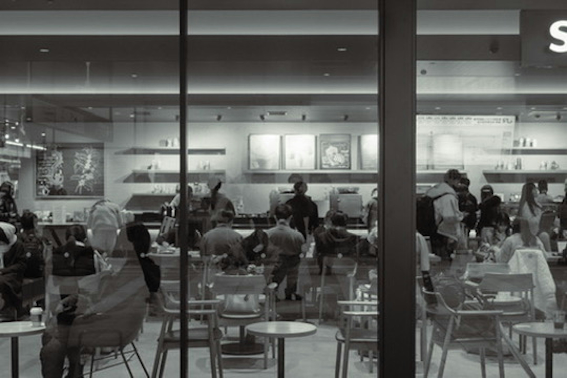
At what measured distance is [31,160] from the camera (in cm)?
591

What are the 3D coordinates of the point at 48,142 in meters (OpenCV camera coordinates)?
(-1.96, -0.39, 6.06)

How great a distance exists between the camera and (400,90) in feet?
9.57

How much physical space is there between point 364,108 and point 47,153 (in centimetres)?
260

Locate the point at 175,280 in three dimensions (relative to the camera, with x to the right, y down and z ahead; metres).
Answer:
(-0.64, 0.55, 4.34)

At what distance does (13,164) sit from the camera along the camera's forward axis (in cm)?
582

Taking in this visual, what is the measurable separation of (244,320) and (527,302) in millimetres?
1962

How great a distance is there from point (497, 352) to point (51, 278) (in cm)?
326

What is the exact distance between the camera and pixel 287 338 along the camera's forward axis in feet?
14.4

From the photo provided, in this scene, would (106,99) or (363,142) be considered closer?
(363,142)

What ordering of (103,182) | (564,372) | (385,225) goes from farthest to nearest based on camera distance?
1. (103,182)
2. (564,372)
3. (385,225)

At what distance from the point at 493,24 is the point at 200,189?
8.12 feet

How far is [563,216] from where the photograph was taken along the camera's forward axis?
5.60 m

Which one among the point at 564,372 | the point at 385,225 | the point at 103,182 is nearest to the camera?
the point at 385,225

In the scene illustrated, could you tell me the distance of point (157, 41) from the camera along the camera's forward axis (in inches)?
227

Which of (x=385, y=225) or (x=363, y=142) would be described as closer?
(x=385, y=225)

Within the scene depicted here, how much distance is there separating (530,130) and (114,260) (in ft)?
11.5

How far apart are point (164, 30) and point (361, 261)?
240 cm

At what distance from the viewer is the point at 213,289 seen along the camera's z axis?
4785mm

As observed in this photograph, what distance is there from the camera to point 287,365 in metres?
5.13

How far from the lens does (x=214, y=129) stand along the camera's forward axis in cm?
546

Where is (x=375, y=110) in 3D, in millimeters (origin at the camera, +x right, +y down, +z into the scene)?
(475, -405, 3746)

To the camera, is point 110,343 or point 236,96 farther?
point 236,96
